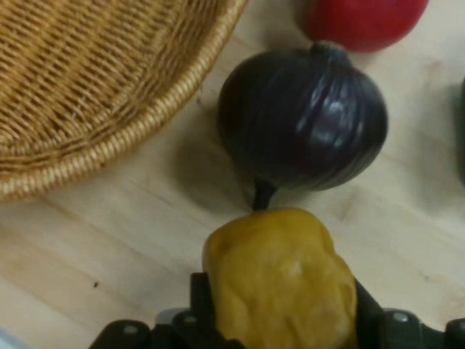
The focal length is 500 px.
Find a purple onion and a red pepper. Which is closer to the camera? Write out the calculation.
Purple onion: at (304, 118), depth ≈ 22.1 cm
Red pepper: at (360, 22), depth ≈ 27.1 cm
Comparison: 22.1 < 27.1
Closer to the camera: purple onion
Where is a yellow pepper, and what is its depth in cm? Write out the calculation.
Position in the image: (286, 289)
Edge pixels: (212, 298), (356, 289)
Span in pixels = √((356 − 212)² + (298 − 289)²) = 144 px
Physical span ≈ 4.4 cm
Distance = focal length × physical span ÷ span in pixels = 500 × 4.4 ÷ 144 = 15.3 cm
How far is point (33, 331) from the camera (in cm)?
27.0
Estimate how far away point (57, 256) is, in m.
0.280
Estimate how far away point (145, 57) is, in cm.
30.3
